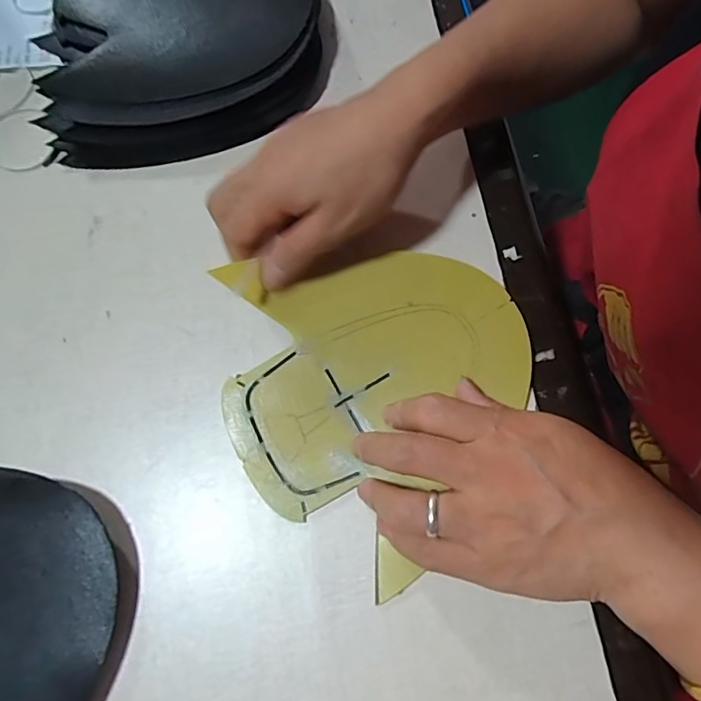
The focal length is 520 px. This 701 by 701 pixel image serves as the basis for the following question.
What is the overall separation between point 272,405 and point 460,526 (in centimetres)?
12.4

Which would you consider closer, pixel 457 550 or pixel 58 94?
pixel 457 550

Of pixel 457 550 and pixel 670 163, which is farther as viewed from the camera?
pixel 457 550

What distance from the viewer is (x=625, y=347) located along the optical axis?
0.219m

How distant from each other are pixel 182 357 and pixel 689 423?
26.9 centimetres

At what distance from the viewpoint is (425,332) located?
1.016 feet

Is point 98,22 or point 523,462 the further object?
point 98,22

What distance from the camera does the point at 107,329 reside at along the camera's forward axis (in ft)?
1.104

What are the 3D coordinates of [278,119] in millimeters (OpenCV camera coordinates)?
(-49, -164, 363)

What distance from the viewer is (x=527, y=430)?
0.824 ft

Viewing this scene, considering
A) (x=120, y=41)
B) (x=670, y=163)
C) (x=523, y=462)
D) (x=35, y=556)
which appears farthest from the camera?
(x=120, y=41)

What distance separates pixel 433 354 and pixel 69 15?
0.342m

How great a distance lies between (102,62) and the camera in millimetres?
356

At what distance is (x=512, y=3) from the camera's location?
0.957 ft

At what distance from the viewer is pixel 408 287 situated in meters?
0.315

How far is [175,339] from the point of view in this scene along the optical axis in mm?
330

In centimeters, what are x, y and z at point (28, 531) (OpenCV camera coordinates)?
(-16.9, 9.6, 29.8)

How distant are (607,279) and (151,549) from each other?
275mm

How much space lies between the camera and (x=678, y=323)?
0.169 meters

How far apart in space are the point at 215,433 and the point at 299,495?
6.2cm

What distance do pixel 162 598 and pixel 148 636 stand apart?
1.8cm

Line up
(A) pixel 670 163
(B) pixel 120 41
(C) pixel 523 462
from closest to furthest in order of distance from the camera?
(A) pixel 670 163 → (C) pixel 523 462 → (B) pixel 120 41

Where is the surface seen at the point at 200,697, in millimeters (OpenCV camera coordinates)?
(-72, 171, 273)
